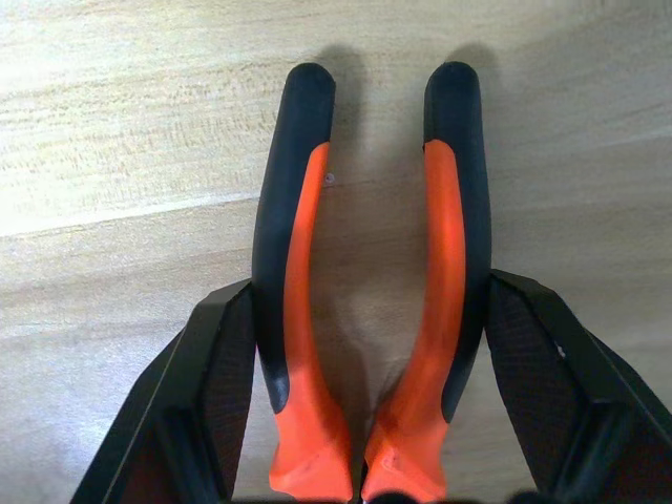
Q: Where in the image do you see the orange-and-black pliers, and how far from the camera (in centimetres)? It may not be in the frame, in which case answer "not visible".
A: (445,284), 9.0 centimeters
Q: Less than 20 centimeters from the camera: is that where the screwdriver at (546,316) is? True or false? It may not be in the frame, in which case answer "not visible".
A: not visible
Q: What's the distance from my viewpoint to the spot at pixel (338,194)?
A: I'd say 10.7 centimeters.
